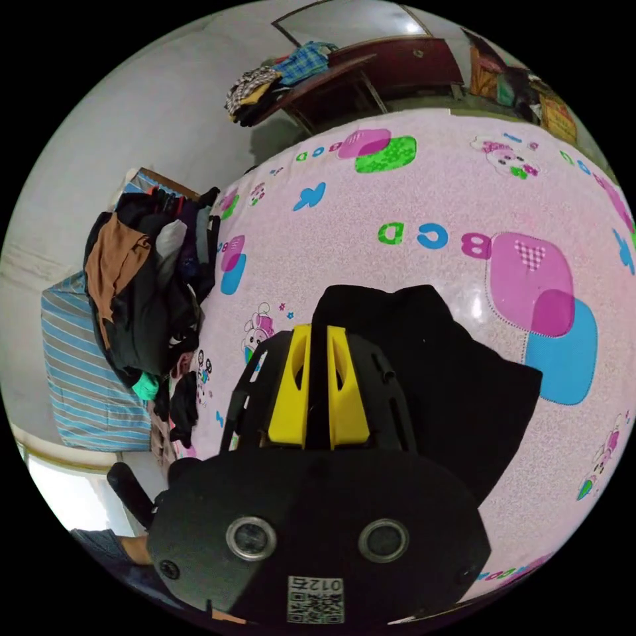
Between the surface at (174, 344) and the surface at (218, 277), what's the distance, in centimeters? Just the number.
29.7
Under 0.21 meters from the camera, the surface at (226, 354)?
No.
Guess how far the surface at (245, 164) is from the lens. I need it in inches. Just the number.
67.5
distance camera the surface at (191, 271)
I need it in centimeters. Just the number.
57.4
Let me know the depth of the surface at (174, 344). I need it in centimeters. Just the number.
56.7
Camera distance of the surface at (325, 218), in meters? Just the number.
0.349
